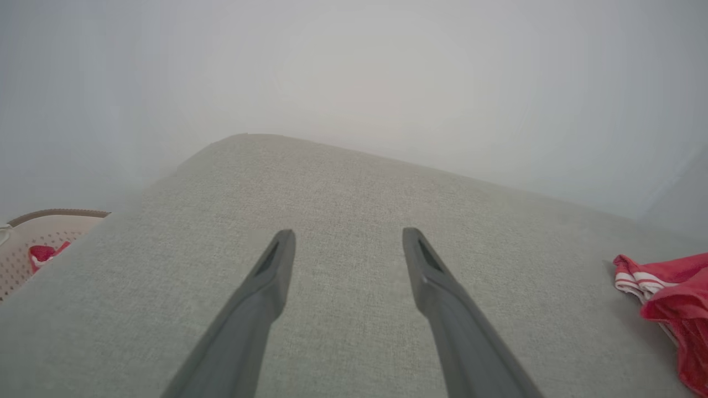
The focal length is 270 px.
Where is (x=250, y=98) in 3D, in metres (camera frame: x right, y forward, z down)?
(-0.223, 0.607, -0.208)

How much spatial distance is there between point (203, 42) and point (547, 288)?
70.7cm

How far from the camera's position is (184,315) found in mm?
196

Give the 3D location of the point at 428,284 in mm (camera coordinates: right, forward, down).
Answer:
(22, 75, 26)

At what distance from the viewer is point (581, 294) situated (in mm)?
254

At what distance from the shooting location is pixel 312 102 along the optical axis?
0.596 m

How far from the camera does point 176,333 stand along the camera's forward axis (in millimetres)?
187

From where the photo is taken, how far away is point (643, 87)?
0.515 metres

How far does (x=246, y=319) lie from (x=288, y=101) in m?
0.592

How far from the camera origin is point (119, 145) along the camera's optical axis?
0.706 m

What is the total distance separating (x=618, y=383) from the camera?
194 mm

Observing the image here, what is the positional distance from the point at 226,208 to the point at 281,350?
0.168 m

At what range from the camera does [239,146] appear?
43.7 centimetres

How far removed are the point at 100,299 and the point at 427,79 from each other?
58.0 cm

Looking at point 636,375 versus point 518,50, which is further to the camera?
point 518,50

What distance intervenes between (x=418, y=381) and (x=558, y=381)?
0.109 m

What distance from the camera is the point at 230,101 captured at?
0.617 metres

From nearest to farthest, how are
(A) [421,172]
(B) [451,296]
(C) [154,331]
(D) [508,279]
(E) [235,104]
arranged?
(B) [451,296] → (C) [154,331] → (D) [508,279] → (A) [421,172] → (E) [235,104]

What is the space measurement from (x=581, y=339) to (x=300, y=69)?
1.942ft

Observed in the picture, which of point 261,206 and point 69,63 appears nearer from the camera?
point 261,206

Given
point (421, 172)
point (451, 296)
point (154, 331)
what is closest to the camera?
point (451, 296)

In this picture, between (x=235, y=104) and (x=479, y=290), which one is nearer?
(x=479, y=290)

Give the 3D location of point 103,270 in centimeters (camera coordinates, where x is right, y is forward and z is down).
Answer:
(-20.4, 21.8, 6.6)
